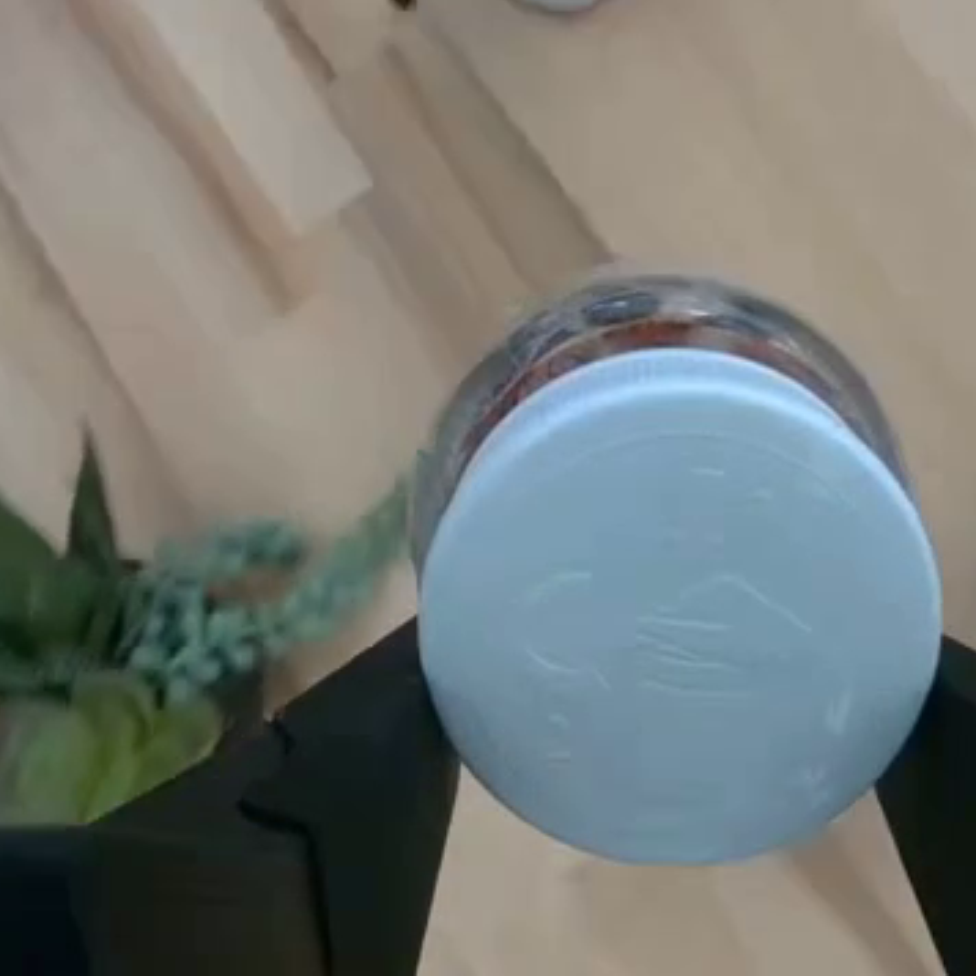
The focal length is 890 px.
Teleop here, how wide is the white cap at (681,577) so I can set the jaws in meters? Digits only.
Answer: 0.049
Checking: how far is the white cap at (681,577) from my camera right now in meters? Digits only.
Answer: 0.082
